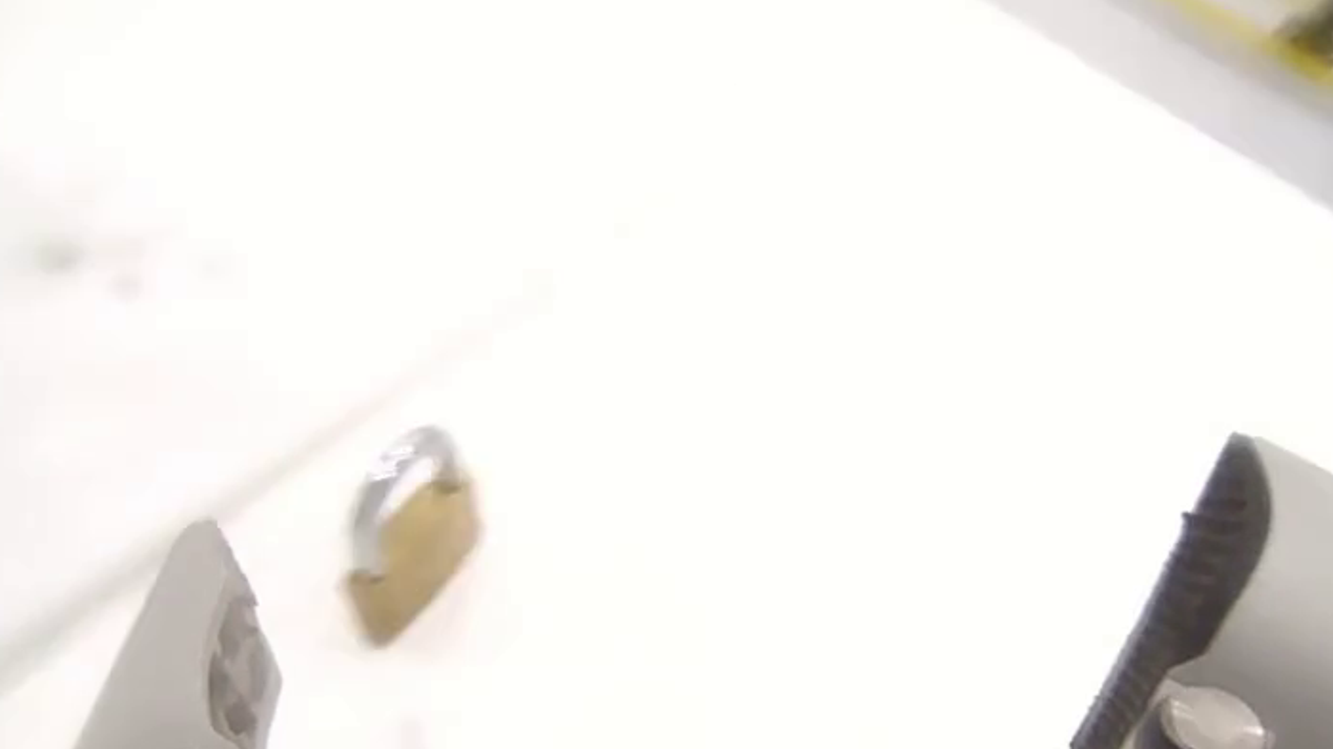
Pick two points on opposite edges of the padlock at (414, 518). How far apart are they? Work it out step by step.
True size ≈ 4.2 cm
Endpoints: (349, 597), (460, 464)
Size in pixels = √((460 − 349)² + (597 − 464)²) = 173 px
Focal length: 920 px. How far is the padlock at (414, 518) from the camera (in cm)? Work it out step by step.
Depth = focal length × true size / size in pixels = 920 × 4.2 / 173 = 22.3 cm
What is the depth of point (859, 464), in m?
0.303
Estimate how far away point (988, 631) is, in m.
0.278
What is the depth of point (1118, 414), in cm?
33.2
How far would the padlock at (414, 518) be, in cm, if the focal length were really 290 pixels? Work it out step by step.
Depth = focal length × true size / size in pixels = 290 × 4.2 / 173 = 7.0 cm
